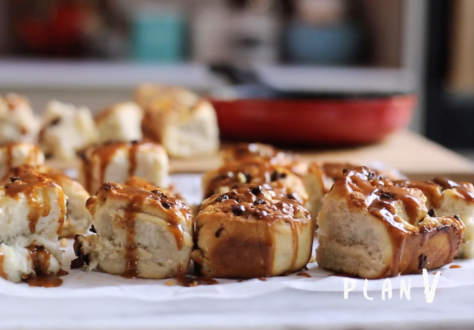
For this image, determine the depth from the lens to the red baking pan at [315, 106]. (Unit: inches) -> 39
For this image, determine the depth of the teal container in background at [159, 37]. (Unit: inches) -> 71
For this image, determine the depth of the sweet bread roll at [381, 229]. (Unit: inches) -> 23
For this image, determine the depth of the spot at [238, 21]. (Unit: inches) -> 70
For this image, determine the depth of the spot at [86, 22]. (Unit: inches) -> 72
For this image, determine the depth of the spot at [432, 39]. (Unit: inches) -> 63
